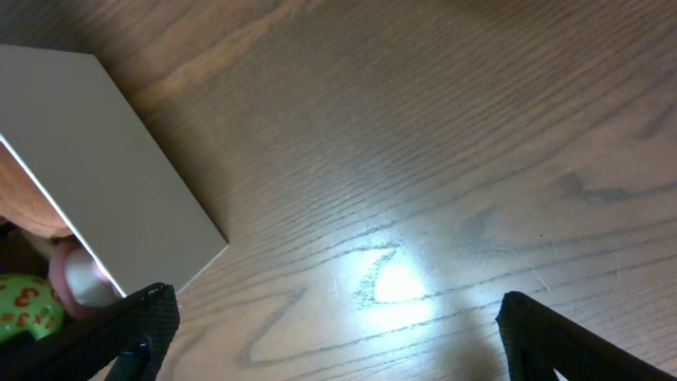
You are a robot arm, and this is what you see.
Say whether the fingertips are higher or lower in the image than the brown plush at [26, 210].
lower
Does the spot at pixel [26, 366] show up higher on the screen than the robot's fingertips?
no
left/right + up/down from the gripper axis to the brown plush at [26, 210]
left by 19.9 centimeters, down by 3.2 centimeters
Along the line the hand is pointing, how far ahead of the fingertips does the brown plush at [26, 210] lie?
12.0 centimeters
